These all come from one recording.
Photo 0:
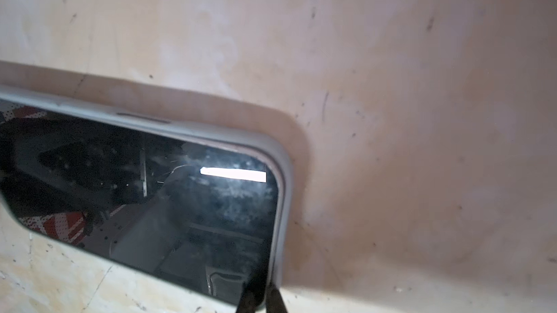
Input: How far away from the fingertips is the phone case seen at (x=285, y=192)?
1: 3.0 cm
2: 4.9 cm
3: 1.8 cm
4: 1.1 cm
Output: 2
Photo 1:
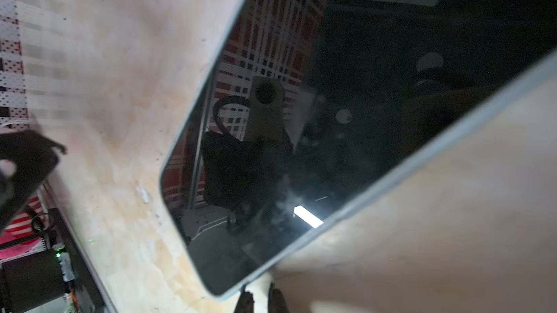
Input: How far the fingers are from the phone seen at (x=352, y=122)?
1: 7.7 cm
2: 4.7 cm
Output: 1
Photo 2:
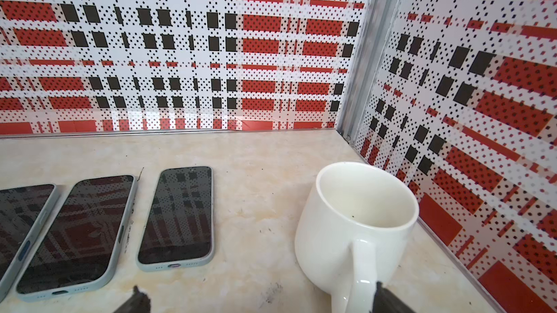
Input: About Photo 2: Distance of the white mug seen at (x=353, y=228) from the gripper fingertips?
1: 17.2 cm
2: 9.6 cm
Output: 2
